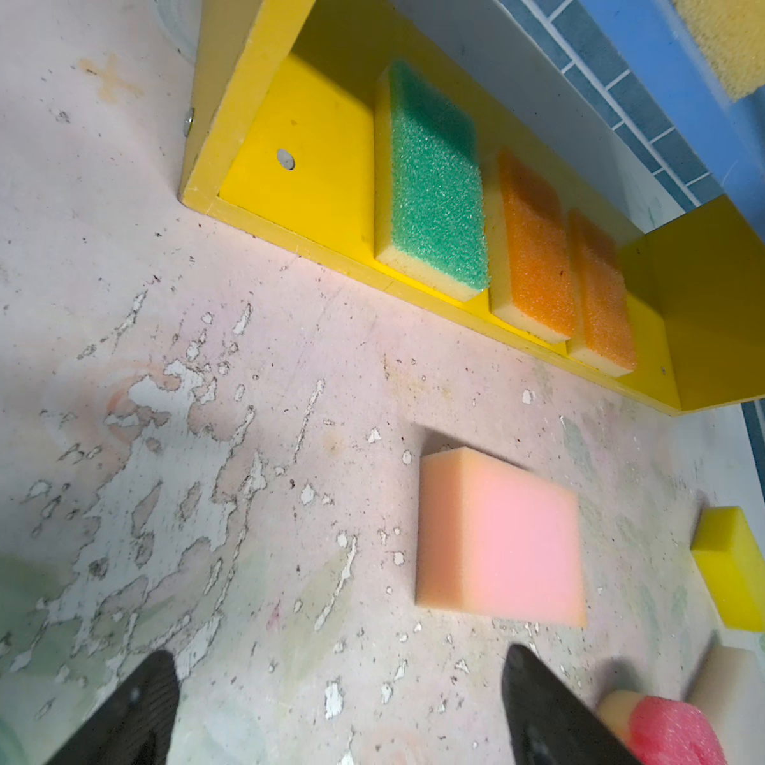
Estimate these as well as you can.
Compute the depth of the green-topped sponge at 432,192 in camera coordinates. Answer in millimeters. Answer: 233 millimeters.
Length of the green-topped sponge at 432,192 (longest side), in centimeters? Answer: 12.1 centimeters.
